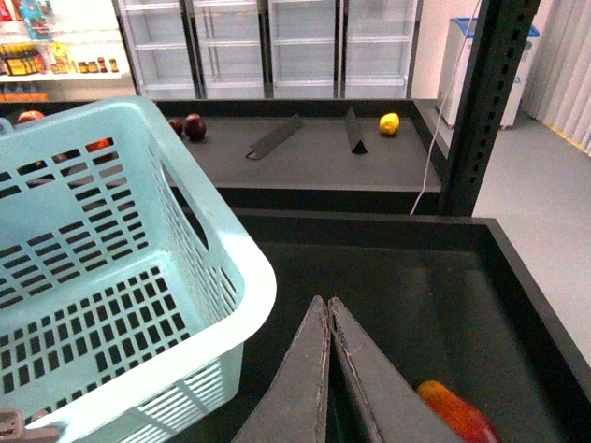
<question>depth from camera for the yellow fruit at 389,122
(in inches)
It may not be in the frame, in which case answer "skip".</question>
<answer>51.9 in</answer>
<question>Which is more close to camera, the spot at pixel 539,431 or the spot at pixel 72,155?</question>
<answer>The spot at pixel 72,155</answer>
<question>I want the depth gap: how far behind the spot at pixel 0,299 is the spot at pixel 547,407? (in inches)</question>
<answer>3.8 in</answer>
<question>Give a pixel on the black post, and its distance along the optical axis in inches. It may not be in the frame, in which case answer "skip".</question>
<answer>487,102, 25.3 in</answer>
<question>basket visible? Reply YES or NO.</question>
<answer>YES</answer>
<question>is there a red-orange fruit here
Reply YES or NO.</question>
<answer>YES</answer>
